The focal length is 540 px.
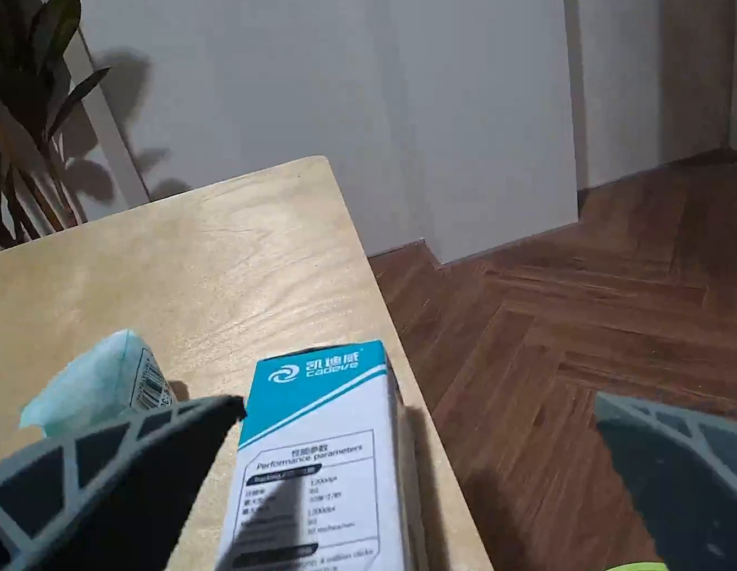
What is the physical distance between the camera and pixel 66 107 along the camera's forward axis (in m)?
1.22

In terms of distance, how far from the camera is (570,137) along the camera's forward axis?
1558 millimetres

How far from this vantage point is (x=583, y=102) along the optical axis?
5.622 ft

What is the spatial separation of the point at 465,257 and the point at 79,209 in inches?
43.65

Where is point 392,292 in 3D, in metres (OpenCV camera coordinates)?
(0.067, 0.024, 1.624)

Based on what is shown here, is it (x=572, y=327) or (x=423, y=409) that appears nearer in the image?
(x=423, y=409)

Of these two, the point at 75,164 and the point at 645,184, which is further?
the point at 645,184

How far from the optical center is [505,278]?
60.56 inches

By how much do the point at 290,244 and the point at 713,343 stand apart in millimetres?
1150

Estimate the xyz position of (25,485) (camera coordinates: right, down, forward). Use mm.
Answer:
(-51, 30, 78)

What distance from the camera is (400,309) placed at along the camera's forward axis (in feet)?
5.04

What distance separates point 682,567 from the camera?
82 millimetres

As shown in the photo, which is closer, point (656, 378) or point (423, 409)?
point (423, 409)

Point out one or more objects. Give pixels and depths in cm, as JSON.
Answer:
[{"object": "white oblong carton", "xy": [312, 550], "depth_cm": 12.2}]

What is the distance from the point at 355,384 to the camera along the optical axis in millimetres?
166

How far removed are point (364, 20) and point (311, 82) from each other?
233mm

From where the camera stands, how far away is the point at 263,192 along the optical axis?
439mm

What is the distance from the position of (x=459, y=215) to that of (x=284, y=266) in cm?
135.0
